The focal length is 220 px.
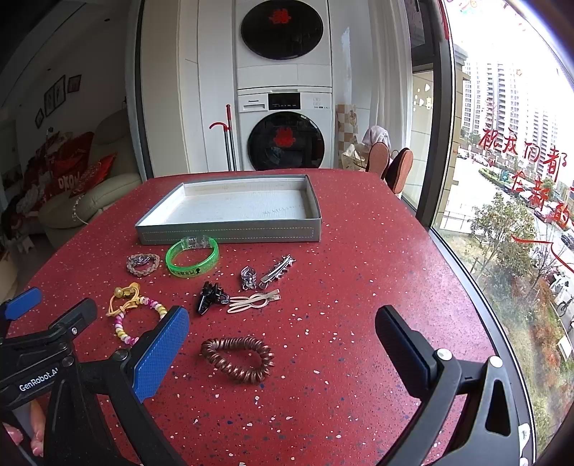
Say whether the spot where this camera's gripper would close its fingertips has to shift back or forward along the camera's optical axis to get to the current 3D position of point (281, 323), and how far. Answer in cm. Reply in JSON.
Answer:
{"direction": "forward", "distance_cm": 6.9}

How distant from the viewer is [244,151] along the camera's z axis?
1349mm

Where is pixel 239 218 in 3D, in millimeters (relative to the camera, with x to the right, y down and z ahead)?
(-69, -45, 365)

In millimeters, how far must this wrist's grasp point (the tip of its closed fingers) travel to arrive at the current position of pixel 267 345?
56

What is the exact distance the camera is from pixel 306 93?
1102 millimetres

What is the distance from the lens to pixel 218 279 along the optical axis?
0.826ft

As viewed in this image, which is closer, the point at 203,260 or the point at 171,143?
the point at 203,260

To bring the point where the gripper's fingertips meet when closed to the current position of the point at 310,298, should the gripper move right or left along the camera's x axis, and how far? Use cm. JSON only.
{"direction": "right", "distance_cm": 3.0}

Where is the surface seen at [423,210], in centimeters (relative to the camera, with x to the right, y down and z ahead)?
(76.6, -18.4, 100.2)

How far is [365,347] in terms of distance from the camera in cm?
17.0

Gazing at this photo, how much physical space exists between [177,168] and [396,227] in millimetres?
1220

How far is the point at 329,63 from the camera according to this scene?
3.220 ft

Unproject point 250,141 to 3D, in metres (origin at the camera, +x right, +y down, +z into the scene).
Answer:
(-0.198, -0.667, 1.302)

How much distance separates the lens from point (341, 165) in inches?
55.46

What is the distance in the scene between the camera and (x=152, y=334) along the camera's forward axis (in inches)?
3.03

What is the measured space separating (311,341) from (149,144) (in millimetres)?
1377

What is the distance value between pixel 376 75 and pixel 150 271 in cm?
141.5

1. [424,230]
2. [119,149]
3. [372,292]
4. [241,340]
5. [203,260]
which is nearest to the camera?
[241,340]

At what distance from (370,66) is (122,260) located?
1598 mm

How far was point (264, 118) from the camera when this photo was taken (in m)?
1.210

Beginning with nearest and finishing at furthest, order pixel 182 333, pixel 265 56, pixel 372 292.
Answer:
pixel 182 333 < pixel 372 292 < pixel 265 56

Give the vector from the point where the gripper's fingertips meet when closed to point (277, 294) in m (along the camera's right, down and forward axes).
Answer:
(-0.005, 0.016, 0.100)

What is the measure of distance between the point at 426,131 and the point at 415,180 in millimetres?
379

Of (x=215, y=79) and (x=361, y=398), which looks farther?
(x=215, y=79)

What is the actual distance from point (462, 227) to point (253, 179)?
1.701 meters

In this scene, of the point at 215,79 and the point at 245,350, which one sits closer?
the point at 245,350

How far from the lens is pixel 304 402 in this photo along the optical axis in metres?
0.134
